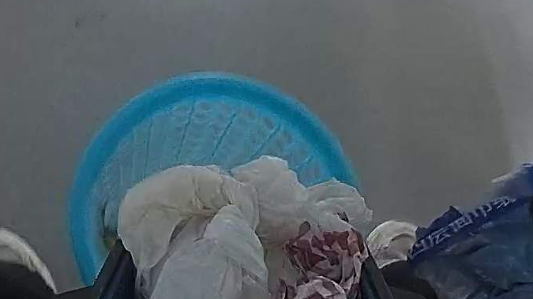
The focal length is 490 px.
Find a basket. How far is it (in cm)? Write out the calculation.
Position in the image: (220, 120)
Edge pixels: (68, 204), (313, 114)
Size in the image = sqrt((313 - 68)^2 + (204 - 114)^2) = 261 px
Real size: about 24.3 cm
Depth = focal length * real size / size in the image = 490 * 24.3 / 261 = 45.6 cm
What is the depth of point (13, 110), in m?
0.639
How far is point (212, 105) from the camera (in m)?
0.480
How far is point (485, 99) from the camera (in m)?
0.907
